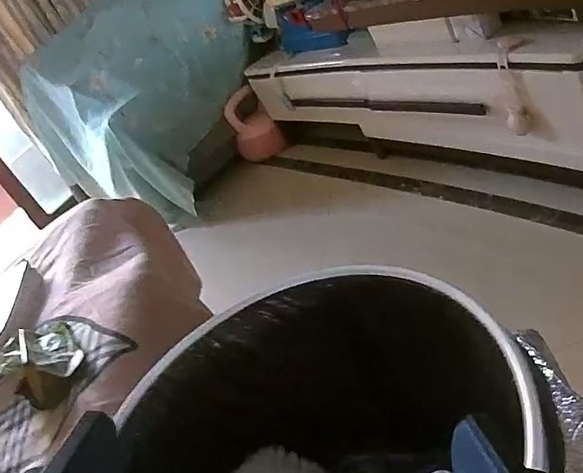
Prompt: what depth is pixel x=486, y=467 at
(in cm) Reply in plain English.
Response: It's roughly 9cm from the lens.

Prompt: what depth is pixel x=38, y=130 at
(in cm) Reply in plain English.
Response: It's roughly 208cm from the lens.

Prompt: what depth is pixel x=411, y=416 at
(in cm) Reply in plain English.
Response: It's roughly 26cm from the lens.

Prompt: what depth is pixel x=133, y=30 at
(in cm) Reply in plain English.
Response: It's roughly 166cm from the lens.

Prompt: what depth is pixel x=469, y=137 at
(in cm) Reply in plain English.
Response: It's roughly 104cm from the lens.

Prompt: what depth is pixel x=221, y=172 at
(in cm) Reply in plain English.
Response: It's roughly 180cm from the lens.

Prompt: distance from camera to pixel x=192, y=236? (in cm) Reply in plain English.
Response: The depth is 157cm.

